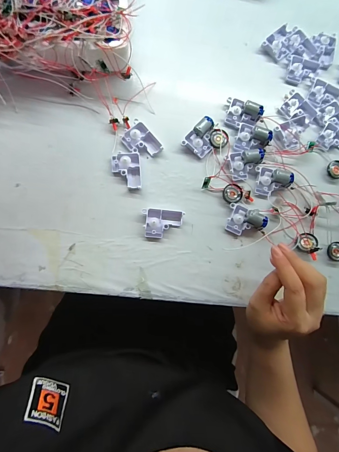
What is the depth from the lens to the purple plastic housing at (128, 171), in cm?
32.5
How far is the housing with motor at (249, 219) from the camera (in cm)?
32.6
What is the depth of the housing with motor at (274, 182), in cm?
33.7
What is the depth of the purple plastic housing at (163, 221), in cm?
32.1
